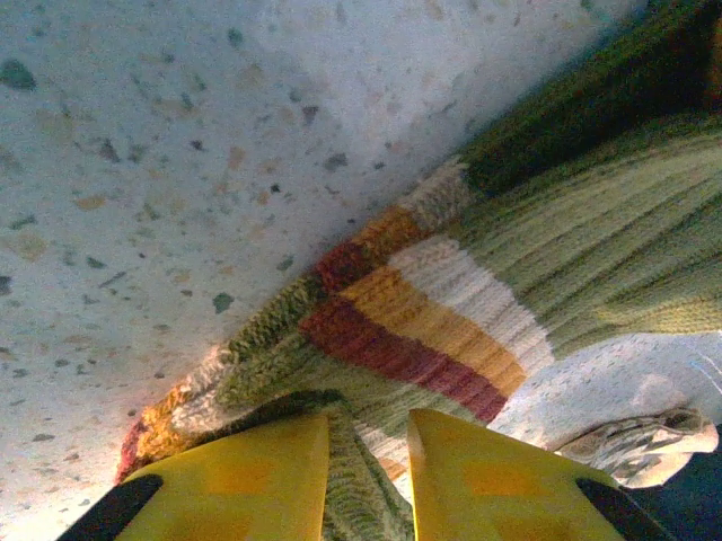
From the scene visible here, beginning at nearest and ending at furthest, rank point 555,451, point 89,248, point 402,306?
point 89,248 < point 402,306 < point 555,451

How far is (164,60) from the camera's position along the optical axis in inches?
1.72

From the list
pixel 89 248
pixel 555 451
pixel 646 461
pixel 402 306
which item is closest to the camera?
pixel 89 248

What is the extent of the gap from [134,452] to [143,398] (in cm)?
1.1

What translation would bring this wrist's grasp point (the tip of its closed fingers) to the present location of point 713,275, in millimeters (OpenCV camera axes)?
(80, -33, 7)

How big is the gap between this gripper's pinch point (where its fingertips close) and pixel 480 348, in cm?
3.0

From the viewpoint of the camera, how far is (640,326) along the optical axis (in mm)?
114

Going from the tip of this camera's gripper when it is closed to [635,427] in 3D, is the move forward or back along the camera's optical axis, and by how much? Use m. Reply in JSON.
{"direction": "forward", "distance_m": 0.190}

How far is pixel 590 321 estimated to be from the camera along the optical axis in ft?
0.354

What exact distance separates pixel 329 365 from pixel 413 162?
3.7 cm

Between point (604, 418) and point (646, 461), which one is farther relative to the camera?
point (646, 461)

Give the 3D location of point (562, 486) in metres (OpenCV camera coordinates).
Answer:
(0.028, 0.030, 0.060)

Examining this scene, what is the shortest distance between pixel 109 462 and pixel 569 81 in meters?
0.107

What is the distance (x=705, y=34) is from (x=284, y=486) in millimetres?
89

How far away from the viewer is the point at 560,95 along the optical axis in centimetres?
6.4

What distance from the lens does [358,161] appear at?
0.061 metres

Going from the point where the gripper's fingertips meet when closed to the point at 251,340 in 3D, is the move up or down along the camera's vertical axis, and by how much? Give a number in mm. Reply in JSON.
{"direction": "up", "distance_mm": 23}

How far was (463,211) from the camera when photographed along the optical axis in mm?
69

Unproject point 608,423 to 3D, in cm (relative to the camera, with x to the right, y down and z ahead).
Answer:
(14.9, 9.3, 26.2)

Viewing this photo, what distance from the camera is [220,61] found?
46mm

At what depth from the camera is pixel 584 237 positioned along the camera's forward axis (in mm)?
81

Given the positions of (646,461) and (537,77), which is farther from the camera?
(646,461)

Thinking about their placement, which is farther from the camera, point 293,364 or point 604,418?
point 604,418

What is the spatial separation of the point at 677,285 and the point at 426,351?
2.49 inches

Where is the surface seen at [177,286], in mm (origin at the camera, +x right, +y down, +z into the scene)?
(-27, 2, 64)

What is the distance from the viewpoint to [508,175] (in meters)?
0.068

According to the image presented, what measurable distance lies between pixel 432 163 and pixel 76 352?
0.198 ft
